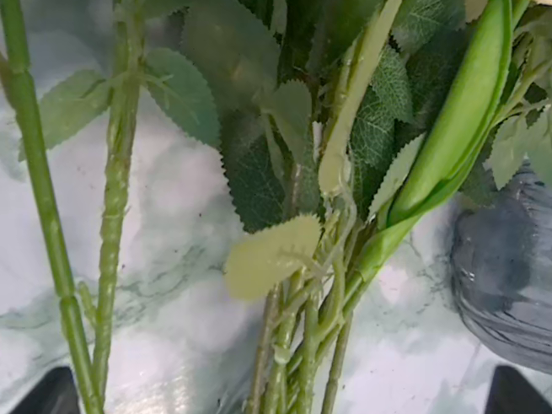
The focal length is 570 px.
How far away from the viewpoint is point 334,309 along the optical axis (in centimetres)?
23.6

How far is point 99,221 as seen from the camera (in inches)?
7.96

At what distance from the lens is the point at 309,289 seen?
22.4 centimetres

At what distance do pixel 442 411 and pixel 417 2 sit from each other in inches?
9.07

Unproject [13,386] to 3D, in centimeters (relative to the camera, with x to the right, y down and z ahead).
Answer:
(-8.3, 5.1, 19.5)

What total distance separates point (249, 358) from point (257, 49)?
0.127 m

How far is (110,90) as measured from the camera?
0.168m

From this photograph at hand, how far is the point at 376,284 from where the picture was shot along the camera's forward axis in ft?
0.983

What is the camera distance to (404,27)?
0.216 metres

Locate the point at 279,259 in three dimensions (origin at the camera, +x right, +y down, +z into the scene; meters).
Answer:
(0.002, 0.013, 0.182)

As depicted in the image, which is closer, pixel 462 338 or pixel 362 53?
pixel 362 53

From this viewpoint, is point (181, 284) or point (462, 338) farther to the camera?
point (462, 338)

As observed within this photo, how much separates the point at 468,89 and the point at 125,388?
16.3 cm

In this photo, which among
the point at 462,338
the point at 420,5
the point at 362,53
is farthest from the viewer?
the point at 462,338

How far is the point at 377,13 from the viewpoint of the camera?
0.168 metres

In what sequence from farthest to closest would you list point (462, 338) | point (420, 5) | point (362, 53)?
point (462, 338), point (420, 5), point (362, 53)

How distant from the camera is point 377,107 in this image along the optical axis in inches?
8.50

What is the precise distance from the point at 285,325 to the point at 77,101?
10.9 centimetres

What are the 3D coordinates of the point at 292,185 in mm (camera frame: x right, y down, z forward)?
(6, -8, 190)

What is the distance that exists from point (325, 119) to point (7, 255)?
0.366ft

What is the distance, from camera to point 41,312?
19.6 centimetres

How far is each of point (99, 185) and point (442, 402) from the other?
0.783 feet

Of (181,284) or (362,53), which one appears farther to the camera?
(181,284)
